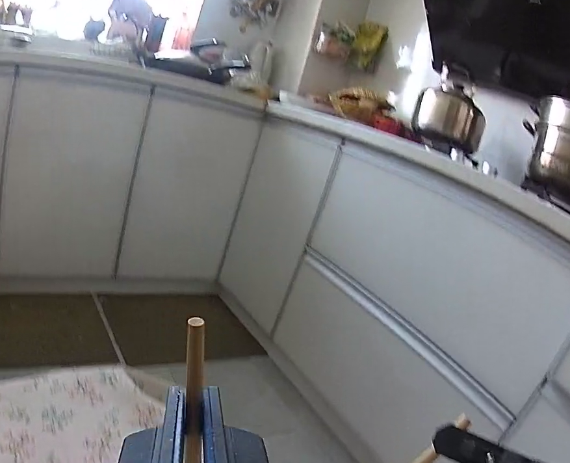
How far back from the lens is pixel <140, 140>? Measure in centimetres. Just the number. 113.9
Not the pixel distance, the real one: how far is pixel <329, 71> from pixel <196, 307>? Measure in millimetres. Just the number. 1166
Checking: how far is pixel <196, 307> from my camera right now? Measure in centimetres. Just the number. 142.5
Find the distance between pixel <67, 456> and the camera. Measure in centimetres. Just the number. 40.3
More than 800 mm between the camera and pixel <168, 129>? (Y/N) Y
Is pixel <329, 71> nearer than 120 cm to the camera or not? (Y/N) N
